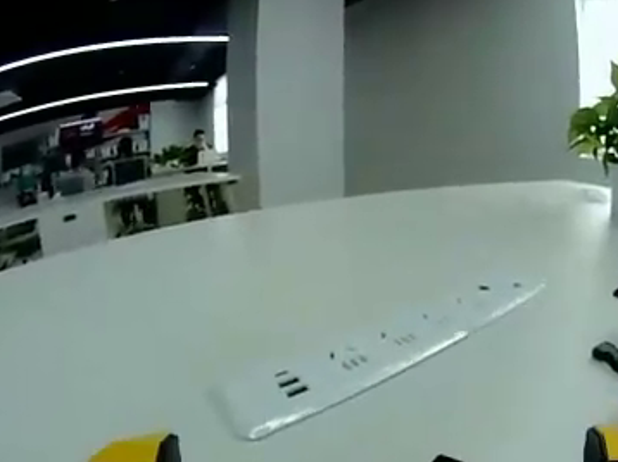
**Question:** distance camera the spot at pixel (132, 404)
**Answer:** The depth is 7.5 in.

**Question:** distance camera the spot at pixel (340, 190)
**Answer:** The depth is 110.6 in.

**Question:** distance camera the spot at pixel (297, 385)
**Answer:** The depth is 8.0 in.

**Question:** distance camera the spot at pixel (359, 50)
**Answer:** The depth is 127.1 in.

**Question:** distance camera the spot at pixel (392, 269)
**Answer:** The depth is 15.0 in.

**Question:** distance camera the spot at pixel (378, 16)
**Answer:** The depth is 115.7 in.

